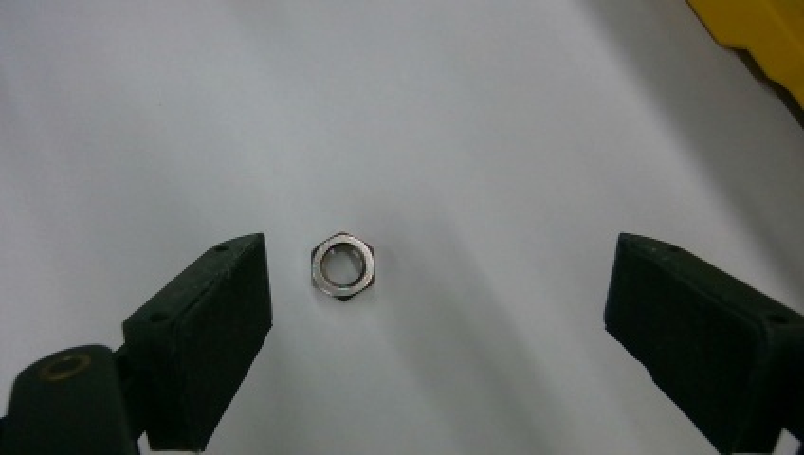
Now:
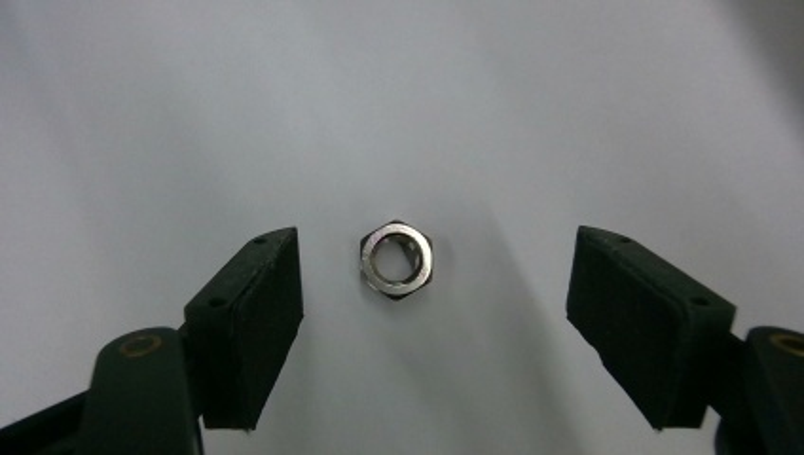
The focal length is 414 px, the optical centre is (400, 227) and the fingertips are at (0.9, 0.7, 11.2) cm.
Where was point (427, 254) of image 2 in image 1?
[369, 261]
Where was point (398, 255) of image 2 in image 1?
[345, 261]
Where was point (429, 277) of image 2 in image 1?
[372, 280]
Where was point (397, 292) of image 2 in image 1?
[344, 294]
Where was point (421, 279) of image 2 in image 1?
[365, 282]
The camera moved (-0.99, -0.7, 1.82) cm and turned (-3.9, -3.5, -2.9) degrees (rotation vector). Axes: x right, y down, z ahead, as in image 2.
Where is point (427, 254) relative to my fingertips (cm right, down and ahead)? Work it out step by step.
Match in image 1: (369, 261)
Lens distortion: small
Corrected for the turn = (369, 261) rotated by (3.9, 3.5, 2.9) degrees = (393, 232)
Disparity in x = 393 − 427 = -34 px
Pixels from centre = 393 − 400 = -7 px
Depth = (focal length × move right − pixels from centre × move ahead) ÷ disparity = (414 × (-0.99) − (-7) × 1.82) ÷ (-34) = (-409.86 − (-12.74)) ÷ (-34) = -397.12 ÷ (-34) = 11.7 cm
Right of the camera = (x − centre x) × depth ÷ focal length = (427 − 400) × 11.7 ÷ 414 = 0.8 cm
Down from the camera = (y − centre y) × depth ÷ focal length = (254 − 227) × 11.7 ÷ 414 = 0.8 cm
Offset = (right, down, depth) − fingertips = (0.8, 0.8, 11.7) − (0.9, 0.7, 11.2) = (-0.1, 0.1, 0.5) cm
Is that point where the fingertips would close? yes
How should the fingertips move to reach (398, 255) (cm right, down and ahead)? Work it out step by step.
Match in image 1: (345, 261)
Lens distortion: small
Corrected for the turn = (345, 261) rotated by (3.9, 3.5, 2.9) degrees = (370, 230)
Disparity in x = 370 − 398 = -28 px
Pixels from centre = 370 − 400 = -30 px
Depth = (focal length × move right − pixels from centre × move ahead) ÷ disparity = (414 × (-0.99) − (-30) × 1.82) ÷ (-28) = (-409.86 − (-54.6)) ÷ (-28) = -355.26 ÷ (-28) = 12.7 cm
Right of the camera = (x − centre x) × depth ÷ focal length = (398 − 400) × 12.7 ÷ 414 = -0.1 cm
Down from the camera = (y − centre y) × depth ÷ focal length = (255 − 227) × 12.7 ÷ 414 = 0.9 cm
Offset = (right, down, depth) − fingertips = (-0.1, 0.9, 12.7) − (0.9, 0.7, 11.2) = (-1.0, 0.2, 1.5) cm
Is that point where the fingertips would close? maybe
